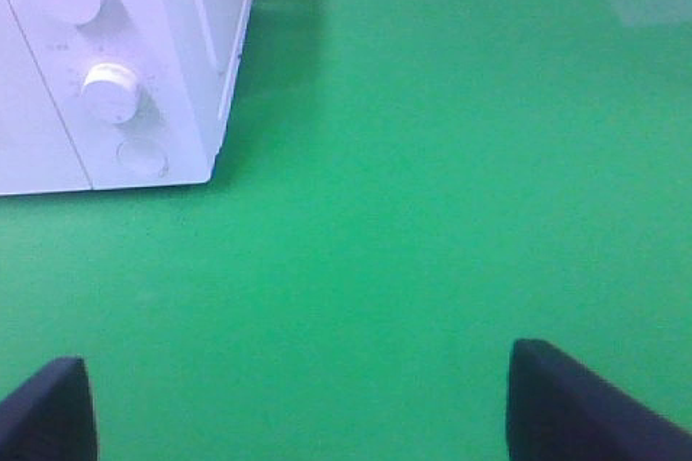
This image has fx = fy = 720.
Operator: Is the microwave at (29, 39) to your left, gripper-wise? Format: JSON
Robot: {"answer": true}
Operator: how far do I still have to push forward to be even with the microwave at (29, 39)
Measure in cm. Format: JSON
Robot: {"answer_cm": 37.6}
